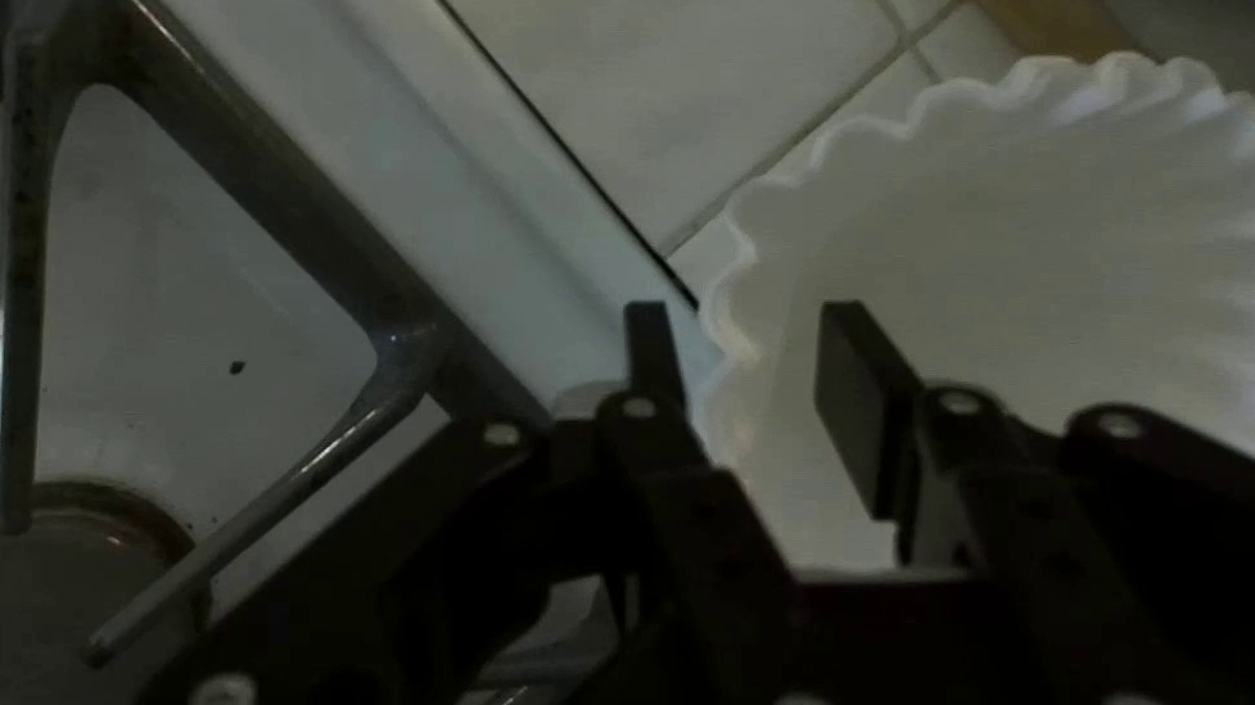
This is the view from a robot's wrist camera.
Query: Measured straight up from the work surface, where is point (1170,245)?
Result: About 5.7 centimetres.
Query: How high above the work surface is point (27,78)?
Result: About 2.6 centimetres.
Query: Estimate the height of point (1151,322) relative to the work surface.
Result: About 5.3 centimetres.
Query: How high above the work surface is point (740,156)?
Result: About 0.0 centimetres.
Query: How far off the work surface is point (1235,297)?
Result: About 6.4 centimetres.
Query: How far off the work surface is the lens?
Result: About 21.8 centimetres.
